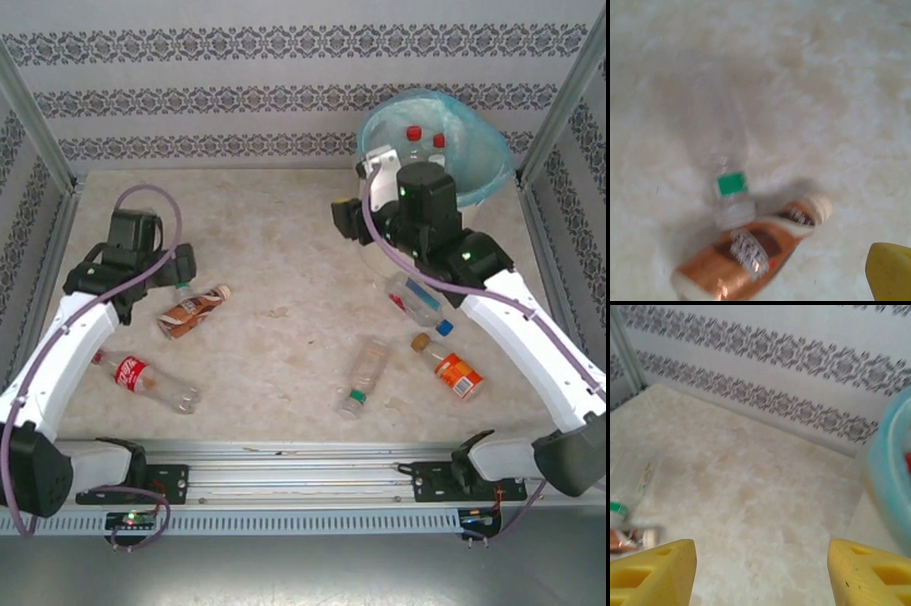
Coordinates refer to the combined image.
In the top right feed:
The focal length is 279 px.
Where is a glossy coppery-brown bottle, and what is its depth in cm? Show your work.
Pixel: (750, 261)
Edges: (738, 228), (773, 276)
Size in the image = √((773 - 738)² + (276 - 228)²) = 59 px
Physical size ≈ 5.0 cm
Distance = focal length · physical size / size in the image = 279 · 5.0 / 59 = 23.6 cm
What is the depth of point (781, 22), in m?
0.368
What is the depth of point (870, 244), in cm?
29.3
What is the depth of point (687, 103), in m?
0.326
